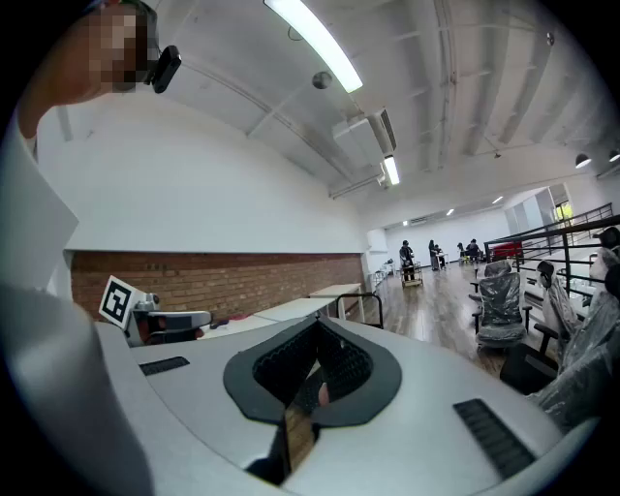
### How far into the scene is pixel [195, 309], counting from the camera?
~1.02m

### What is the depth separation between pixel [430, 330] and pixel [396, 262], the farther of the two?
~4.17m

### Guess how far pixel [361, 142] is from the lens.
~1.74m

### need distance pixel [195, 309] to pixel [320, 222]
~2.30m

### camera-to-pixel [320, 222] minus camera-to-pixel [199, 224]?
~1.62m

